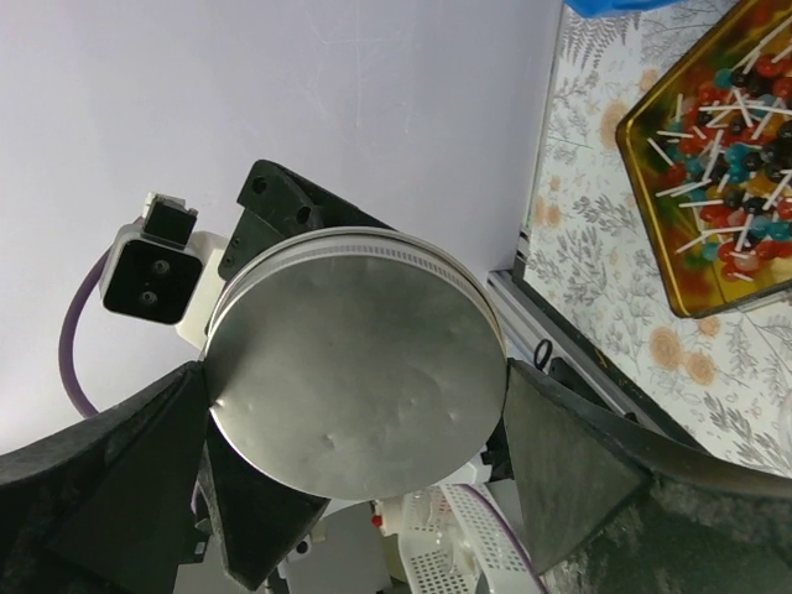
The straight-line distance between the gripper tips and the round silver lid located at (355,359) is 0.016m.
